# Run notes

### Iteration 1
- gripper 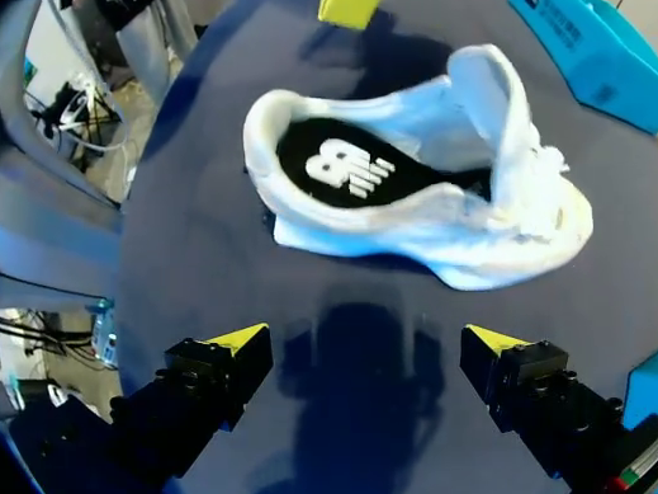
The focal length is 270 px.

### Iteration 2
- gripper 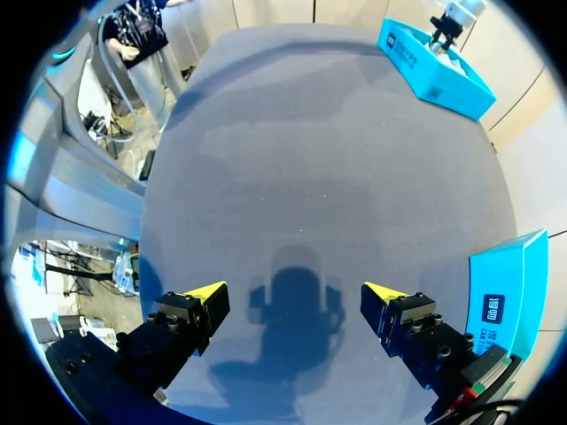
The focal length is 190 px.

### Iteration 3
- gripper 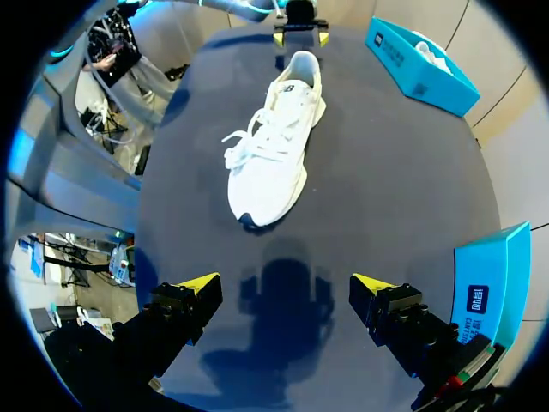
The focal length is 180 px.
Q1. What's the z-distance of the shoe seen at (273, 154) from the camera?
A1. 9.0 in

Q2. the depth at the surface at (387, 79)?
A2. 14.1 in

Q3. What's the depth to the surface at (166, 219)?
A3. 10.6 in

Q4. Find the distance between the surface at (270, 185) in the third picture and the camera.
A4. 9.1 in

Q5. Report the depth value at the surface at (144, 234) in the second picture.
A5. 10.5 in

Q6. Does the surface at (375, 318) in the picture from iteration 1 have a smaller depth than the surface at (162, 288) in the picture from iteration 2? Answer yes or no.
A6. yes

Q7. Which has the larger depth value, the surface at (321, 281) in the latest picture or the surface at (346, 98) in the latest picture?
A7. the surface at (346, 98) in the latest picture

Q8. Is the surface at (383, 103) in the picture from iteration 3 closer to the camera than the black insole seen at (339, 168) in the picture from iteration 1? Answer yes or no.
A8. no

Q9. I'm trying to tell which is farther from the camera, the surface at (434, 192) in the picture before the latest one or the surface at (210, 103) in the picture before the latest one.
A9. the surface at (210, 103) in the picture before the latest one

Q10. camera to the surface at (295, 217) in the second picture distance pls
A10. 10.7 in

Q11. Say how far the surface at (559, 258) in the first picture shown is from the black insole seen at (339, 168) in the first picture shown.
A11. 7.3 in

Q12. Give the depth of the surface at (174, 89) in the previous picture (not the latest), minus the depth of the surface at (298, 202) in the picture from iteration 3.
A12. 30.7 in

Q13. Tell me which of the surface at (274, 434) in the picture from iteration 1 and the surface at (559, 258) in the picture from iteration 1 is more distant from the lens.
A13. the surface at (274, 434) in the picture from iteration 1

